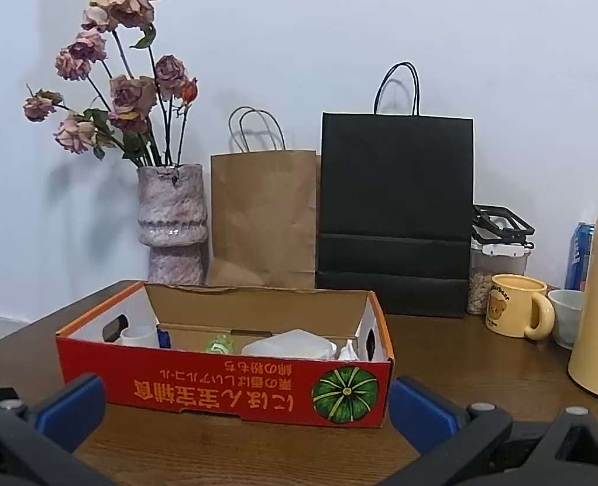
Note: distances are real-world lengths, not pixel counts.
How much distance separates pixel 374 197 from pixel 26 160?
2.834 feet

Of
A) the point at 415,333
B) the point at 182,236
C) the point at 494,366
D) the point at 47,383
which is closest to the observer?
the point at 47,383

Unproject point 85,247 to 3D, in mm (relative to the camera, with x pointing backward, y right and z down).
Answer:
(-951, -506, 6)

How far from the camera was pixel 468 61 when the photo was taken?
2.458ft

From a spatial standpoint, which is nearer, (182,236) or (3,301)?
(182,236)

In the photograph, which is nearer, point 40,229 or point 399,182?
point 399,182

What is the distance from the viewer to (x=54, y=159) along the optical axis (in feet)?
3.05

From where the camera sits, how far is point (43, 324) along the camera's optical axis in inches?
23.96

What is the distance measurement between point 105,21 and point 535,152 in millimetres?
828

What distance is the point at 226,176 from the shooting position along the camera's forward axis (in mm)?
821

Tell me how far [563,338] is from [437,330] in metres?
0.20

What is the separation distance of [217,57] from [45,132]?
47.8 cm

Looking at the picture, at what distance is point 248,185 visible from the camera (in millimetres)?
803

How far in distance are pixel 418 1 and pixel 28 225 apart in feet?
3.47

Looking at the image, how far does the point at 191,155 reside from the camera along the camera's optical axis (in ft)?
2.85

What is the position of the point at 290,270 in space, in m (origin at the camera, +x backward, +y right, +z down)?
(-0.784, -0.015, 0.049)

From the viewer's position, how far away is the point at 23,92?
3.010 feet

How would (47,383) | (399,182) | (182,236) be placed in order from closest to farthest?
(47,383) < (399,182) < (182,236)

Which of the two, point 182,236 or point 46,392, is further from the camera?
point 182,236

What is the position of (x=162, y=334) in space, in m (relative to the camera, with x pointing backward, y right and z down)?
(-0.534, -0.176, 0.117)

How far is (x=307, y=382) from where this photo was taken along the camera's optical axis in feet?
1.22

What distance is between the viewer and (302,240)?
0.78m

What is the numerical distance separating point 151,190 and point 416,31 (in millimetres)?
591
